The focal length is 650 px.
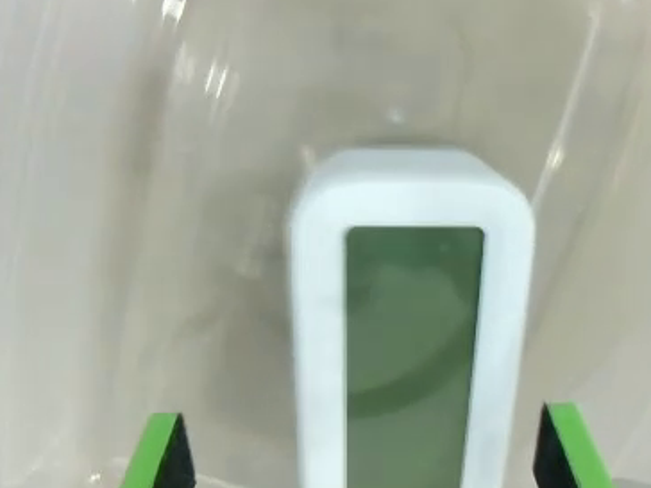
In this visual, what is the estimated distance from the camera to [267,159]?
0.735 feet

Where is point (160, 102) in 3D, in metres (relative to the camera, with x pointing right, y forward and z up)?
(-0.057, 0.217, 0.049)

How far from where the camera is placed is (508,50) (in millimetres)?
207

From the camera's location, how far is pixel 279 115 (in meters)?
0.219

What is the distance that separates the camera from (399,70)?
0.211m

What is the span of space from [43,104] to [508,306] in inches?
6.84

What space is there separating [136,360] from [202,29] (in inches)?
5.19

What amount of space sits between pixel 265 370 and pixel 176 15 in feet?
0.454

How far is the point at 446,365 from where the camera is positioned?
0.197 metres

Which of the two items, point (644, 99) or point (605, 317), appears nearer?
point (644, 99)

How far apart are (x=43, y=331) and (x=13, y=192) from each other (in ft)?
0.196

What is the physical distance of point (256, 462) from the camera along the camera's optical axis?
0.890ft

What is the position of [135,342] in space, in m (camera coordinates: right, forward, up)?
(-0.076, 0.251, -0.039)

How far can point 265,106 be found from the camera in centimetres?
21.7

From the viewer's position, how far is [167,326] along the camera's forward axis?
248 millimetres

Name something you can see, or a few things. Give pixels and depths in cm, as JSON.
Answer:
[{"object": "greyish screen", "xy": [412, 344], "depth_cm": 19.4}]

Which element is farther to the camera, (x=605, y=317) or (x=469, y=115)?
(x=605, y=317)
